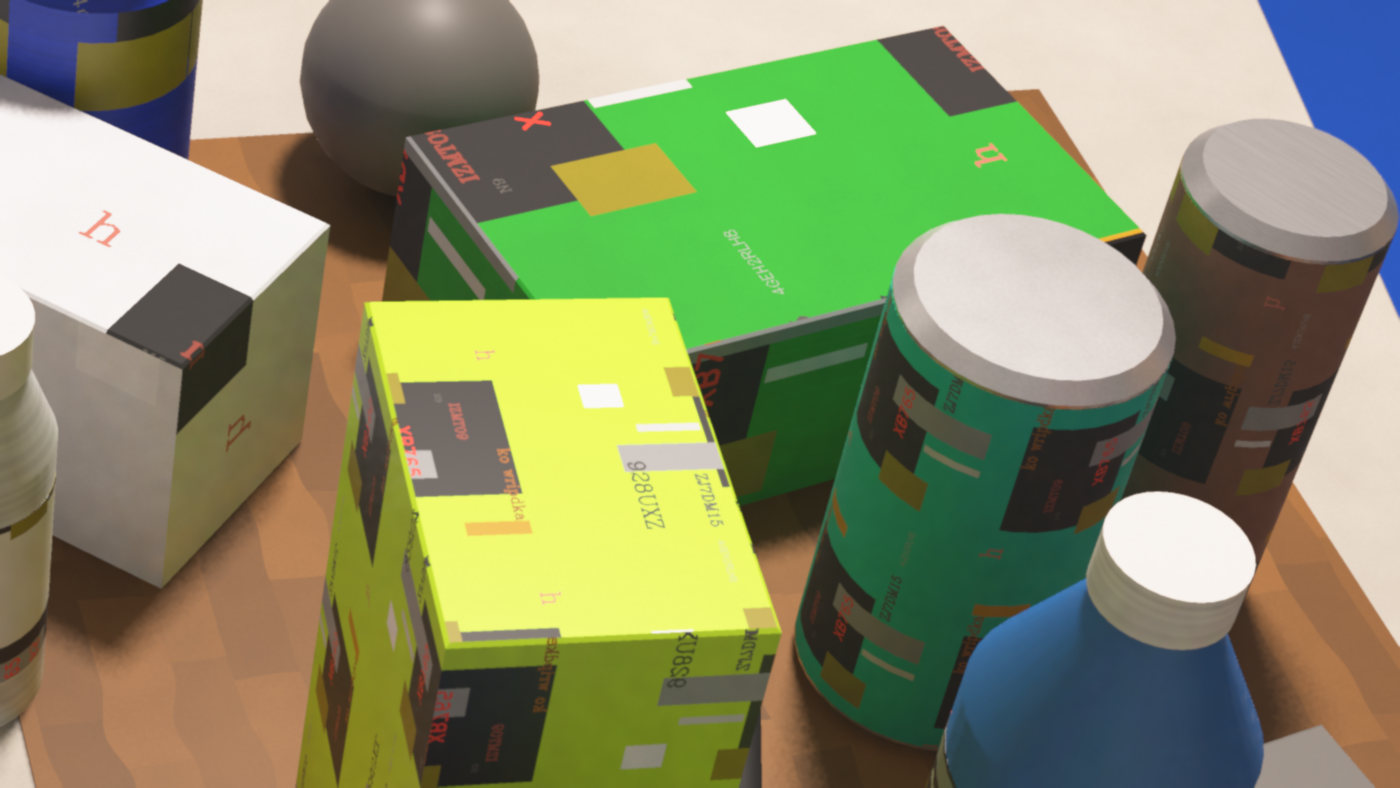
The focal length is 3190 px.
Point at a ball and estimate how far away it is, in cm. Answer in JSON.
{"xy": [410, 76], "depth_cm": 85.9}
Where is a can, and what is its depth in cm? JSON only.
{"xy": [1257, 310], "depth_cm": 75.0}
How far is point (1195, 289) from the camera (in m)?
0.756
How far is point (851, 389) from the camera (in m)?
0.825
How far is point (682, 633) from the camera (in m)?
0.584
